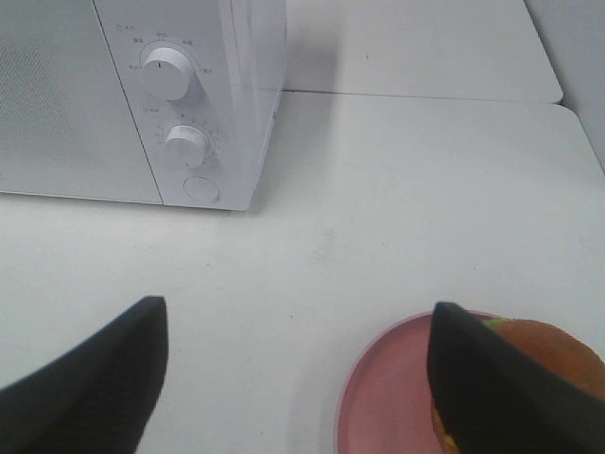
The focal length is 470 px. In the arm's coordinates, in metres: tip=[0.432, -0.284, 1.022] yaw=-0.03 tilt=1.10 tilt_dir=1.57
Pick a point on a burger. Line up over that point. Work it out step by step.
Burger: at (558, 354)
Spot straight below the gripper: below the image
Gap right in the image: about 0.149 m
Gap up in the image: about 0.070 m
Image right, in the arm's axes = (cos(yaw), sin(yaw)) = (cos(-0.03), sin(-0.03)) = (1.000, -0.030)
Image up, in the arm's axes = (-sin(yaw), cos(yaw)) = (0.030, 1.000)
Move = gap right * image right + gap up * image up = 0.149 * (1.000, -0.030) + 0.070 * (0.030, 1.000) = (0.151, 0.066) m
Target = tip + move = (0.432, -0.284) + (0.151, 0.066) = (0.583, -0.218) m
Length of the move = sqrt(0.151^2 + 0.066^2) = 0.165 m
Lined up to begin with (within 0.02 m)? 0.165 >= 0.02, so no
